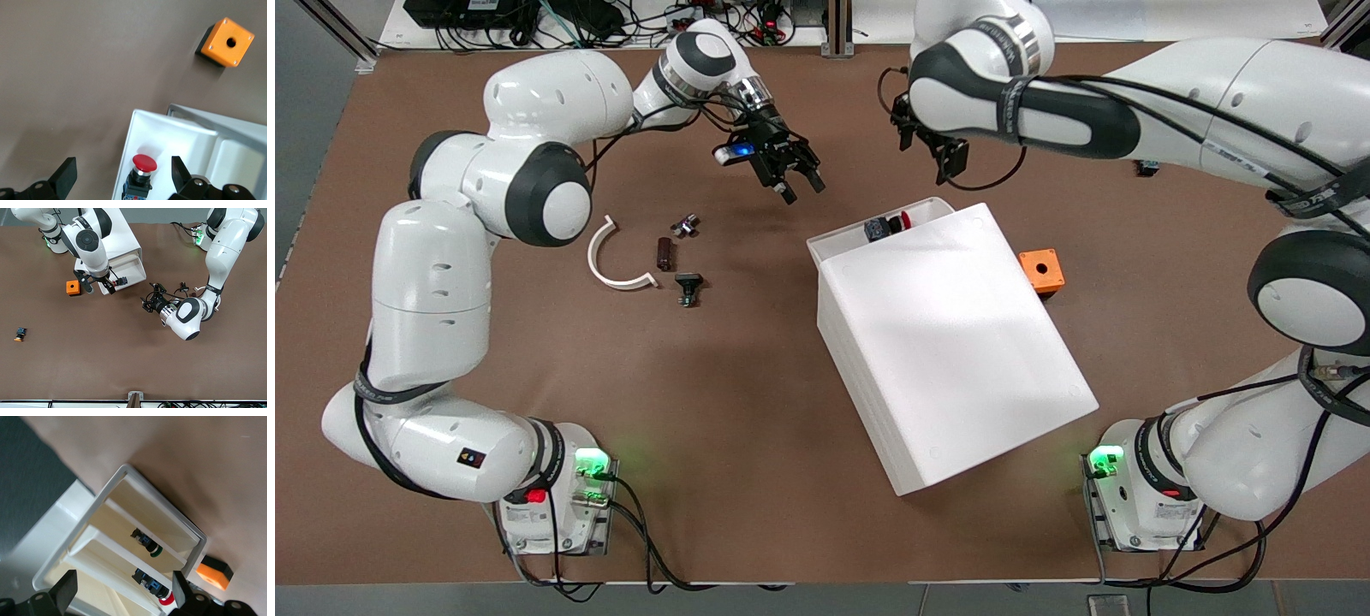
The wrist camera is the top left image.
**how wide is the red cap at (144, 163), more than 2 cm? True or false?**
true

**Compute the depth of the red cap at (144, 163) in camera coordinates. Use centimetres. A rough figure will do. Number only.**
24

